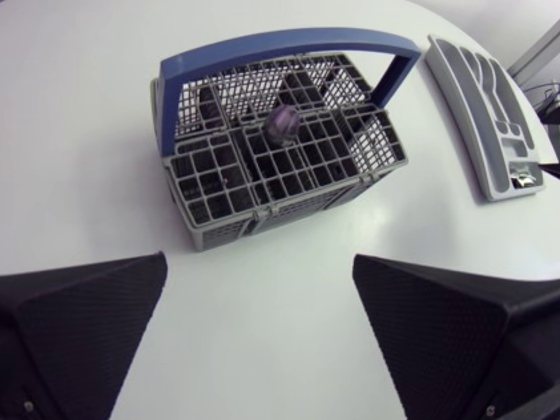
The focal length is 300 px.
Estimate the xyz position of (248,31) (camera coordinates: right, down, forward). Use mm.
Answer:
(-50, -299, 439)

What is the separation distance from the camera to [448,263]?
0.398m

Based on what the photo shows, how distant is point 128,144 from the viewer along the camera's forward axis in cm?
33.4

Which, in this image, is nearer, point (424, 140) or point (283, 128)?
point (283, 128)

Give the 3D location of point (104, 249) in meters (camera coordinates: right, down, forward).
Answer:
(-0.193, 0.047, 0.292)

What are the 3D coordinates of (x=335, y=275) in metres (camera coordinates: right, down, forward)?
(0.067, 0.079, 0.351)

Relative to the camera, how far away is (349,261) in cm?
36.1

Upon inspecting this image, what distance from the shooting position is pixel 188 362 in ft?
0.923

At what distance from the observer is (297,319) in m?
0.324

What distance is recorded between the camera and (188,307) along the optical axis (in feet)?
0.982

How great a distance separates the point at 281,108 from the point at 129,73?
282 millimetres

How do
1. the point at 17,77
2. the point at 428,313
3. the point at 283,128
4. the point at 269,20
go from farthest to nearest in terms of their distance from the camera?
the point at 269,20 > the point at 17,77 > the point at 283,128 > the point at 428,313

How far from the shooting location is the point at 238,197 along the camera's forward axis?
0.742 feet

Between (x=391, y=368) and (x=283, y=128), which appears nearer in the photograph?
(x=391, y=368)

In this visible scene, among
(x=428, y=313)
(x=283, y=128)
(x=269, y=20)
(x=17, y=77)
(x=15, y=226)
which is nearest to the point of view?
(x=428, y=313)

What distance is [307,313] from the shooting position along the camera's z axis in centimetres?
33.0

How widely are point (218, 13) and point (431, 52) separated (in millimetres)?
432

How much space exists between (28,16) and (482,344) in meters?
0.741

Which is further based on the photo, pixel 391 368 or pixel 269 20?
pixel 269 20

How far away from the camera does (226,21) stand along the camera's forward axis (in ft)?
1.432

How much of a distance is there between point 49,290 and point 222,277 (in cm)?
27.9

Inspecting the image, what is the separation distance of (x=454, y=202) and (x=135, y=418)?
536 millimetres

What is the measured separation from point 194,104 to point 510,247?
579 millimetres
